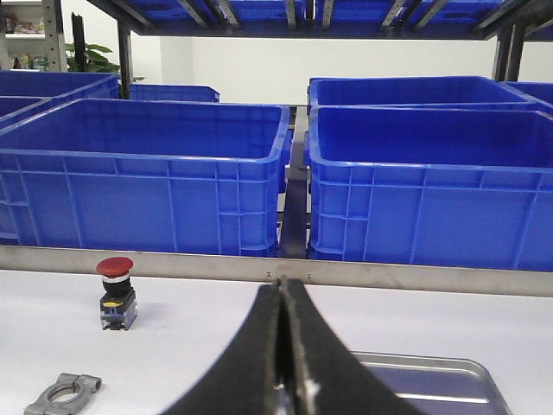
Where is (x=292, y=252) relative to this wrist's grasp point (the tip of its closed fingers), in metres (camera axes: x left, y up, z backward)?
(-0.023, -0.046, -0.483)

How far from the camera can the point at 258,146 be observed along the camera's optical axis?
2.767ft

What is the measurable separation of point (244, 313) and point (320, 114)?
0.428 metres

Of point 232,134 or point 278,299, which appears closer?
point 278,299

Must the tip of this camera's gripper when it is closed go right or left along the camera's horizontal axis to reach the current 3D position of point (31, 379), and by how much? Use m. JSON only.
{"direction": "left", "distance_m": 0.235}

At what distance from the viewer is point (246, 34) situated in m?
2.231

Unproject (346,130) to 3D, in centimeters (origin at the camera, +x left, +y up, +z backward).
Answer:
(-14.0, 12.7, -81.3)

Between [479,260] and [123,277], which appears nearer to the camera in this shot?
[123,277]

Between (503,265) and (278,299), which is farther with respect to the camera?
(503,265)

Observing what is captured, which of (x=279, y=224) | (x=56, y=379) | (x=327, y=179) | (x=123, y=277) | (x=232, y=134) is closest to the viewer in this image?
(x=56, y=379)

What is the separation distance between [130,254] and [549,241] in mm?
564

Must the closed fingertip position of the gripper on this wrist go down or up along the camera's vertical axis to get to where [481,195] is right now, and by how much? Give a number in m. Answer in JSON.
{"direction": "up", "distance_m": 0.034}

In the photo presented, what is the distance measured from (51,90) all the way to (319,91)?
0.715 metres

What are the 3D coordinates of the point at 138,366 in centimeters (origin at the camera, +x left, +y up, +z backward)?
(13.5, -16.9, -43.0)

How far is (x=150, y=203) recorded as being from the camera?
583 mm

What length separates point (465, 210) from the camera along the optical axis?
545 mm

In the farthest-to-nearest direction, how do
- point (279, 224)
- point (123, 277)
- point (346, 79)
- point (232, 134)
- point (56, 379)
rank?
point (346, 79)
point (232, 134)
point (279, 224)
point (123, 277)
point (56, 379)

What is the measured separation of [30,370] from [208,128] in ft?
1.735

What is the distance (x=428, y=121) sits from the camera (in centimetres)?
79.4

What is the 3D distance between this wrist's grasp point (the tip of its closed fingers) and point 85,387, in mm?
350

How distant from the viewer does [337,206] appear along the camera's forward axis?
0.559 m

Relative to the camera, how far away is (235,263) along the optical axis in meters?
0.596

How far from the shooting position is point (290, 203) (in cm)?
75.0

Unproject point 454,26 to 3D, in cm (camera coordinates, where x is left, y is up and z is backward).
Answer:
(-88.2, 83.3, -209.1)

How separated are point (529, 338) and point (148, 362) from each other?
41.8cm

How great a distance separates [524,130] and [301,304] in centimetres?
82.7

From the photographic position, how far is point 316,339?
0.083m
